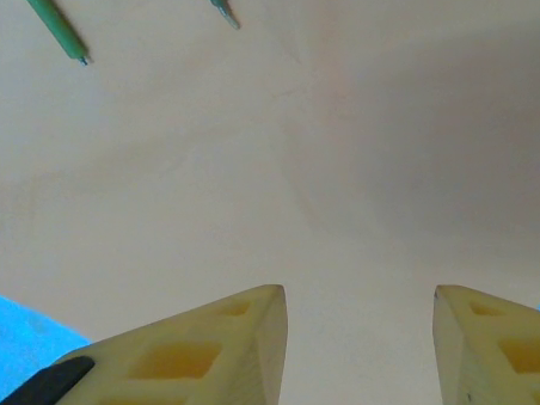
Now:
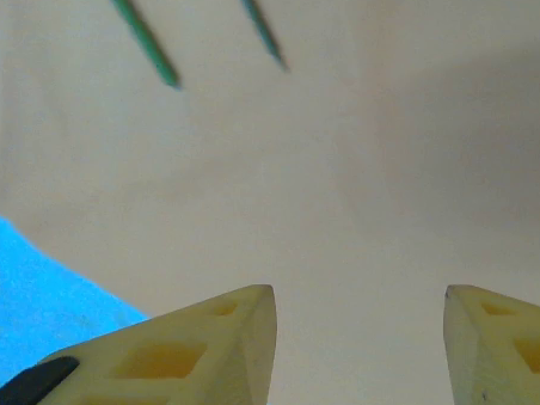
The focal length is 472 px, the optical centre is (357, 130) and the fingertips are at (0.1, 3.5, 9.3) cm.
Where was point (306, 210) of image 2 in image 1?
[248, 205]
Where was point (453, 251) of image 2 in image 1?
[414, 247]
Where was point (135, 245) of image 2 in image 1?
[49, 247]
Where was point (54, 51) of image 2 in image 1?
out of view
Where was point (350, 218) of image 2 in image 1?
[299, 212]
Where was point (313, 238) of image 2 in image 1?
[258, 236]
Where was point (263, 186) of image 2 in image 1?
[196, 177]
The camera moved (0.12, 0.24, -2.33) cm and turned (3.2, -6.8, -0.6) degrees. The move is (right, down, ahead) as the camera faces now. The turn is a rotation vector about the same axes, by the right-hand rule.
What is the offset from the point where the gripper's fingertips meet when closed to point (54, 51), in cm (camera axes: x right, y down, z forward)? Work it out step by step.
In image 1: out of view, so can't triangulate
Estimated depth ≈ 21.8 cm
Right of the camera ≈ -14.2 cm
Down from the camera ≈ -3.7 cm
Offset = (right, down, depth) − fingertips = (-14.2, -3.7, 21.8) − (0.1, 3.5, 9.3) = (-14.3, -7.2, 12.5) cm
If I closed now, would that point be between the fingertips? no
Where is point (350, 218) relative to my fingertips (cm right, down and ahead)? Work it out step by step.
In image 1: (299, 212)
Lens distortion: small, but the point shifts too little to triangulate reliably
Estimated depth ≈ 19.2 cm
Right of the camera = (x − centre x) × depth / focal length = (350 − 357) × 19.2 / 472 = -0.3 cm
Down from the camera = (y − centre y) × depth / focal length = (218 − 130) × 19.2 / 472 = 3.6 cm
Offset = (right, down, depth) − fingertips = (-0.3, 3.6, 19.2) − (0.1, 3.5, 9.3) = (-0.4, 0.1, 9.9) cm
If I closed now, would that point be between the fingertips? no
